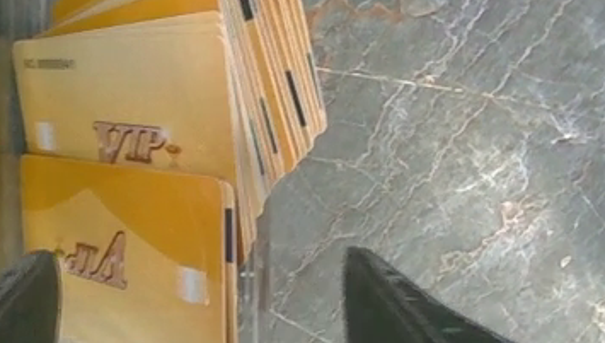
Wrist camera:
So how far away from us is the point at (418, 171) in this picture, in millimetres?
231 millimetres
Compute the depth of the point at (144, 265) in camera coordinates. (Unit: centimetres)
17.6 centimetres
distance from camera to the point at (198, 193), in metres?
0.164 metres
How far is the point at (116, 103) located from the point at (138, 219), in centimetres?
2.9 centimetres
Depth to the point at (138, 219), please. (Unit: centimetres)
17.5 centimetres
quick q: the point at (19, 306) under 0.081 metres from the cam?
Nope
